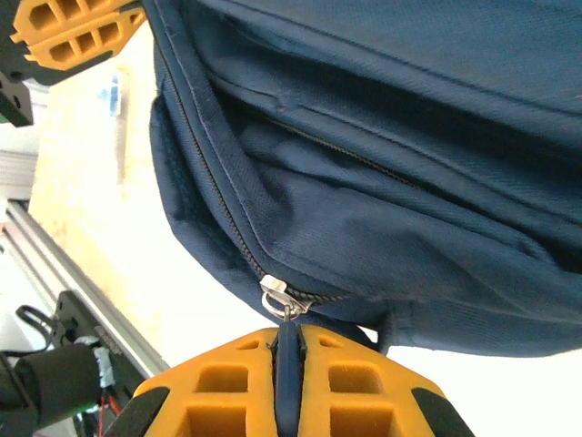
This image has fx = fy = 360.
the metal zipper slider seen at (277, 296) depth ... 10.6 centimetres
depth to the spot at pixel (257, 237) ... 10.5 centimetres
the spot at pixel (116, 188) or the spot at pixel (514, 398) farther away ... the spot at pixel (116, 188)
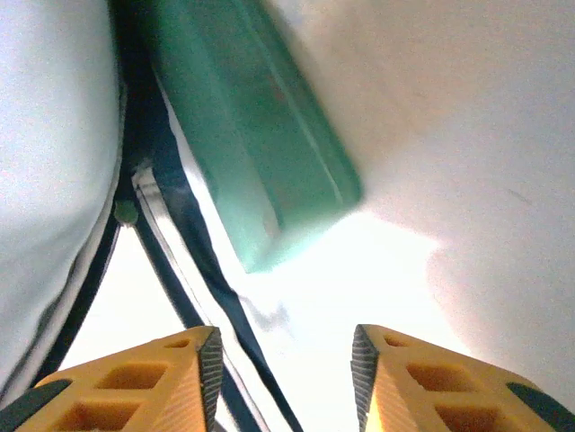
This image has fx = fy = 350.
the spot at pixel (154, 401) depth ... 5.8 centimetres
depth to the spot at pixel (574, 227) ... 7.0 centimetres
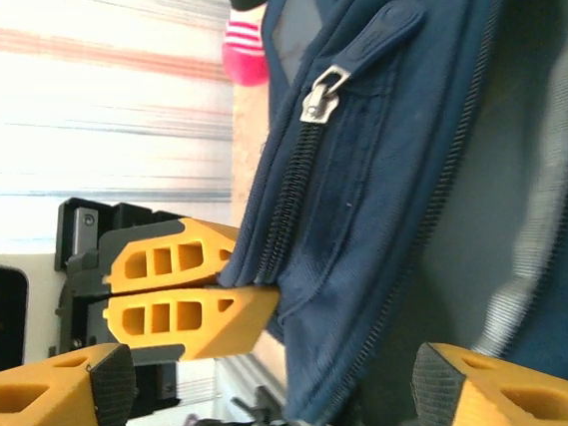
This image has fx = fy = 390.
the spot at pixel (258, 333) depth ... 15.2 centimetres
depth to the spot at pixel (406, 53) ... 11.8 centimetres
